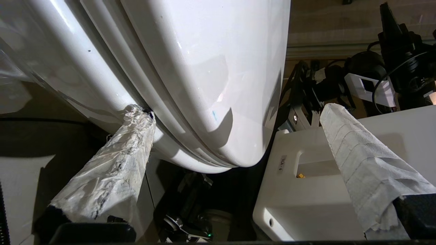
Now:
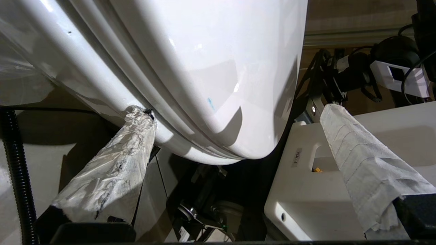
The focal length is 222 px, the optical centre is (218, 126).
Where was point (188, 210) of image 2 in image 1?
[174, 220]
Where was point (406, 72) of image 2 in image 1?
[376, 84]
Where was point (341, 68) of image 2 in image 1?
[319, 79]
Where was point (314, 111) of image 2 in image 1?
[295, 119]
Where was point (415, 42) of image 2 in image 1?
[381, 57]
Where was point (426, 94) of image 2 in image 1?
[393, 104]
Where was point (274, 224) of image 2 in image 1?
[262, 230]
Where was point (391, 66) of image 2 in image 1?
[362, 79]
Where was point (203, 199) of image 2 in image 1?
[188, 209]
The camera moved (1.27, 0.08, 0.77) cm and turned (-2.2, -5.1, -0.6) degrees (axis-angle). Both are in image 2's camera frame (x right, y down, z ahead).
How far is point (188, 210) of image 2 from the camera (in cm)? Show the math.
In image 1: (174, 220)
Lens distortion: small
With the camera's turn undone = (174, 220) rotated by (2.2, 5.1, 0.6) degrees = (194, 209)
Parallax in x = 194 - 188 = 6 px, too small to triangulate
Estimated depth ≈ 58.4 cm
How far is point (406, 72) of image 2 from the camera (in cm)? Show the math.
In image 1: (376, 84)
Lens distortion: small
With the camera's turn undone = (376, 84) rotated by (2.2, 5.1, 0.6) degrees = (410, 74)
Parallax in x = 410 - 406 = 4 px, too small to triangulate
Estimated depth ≈ 46.1 cm
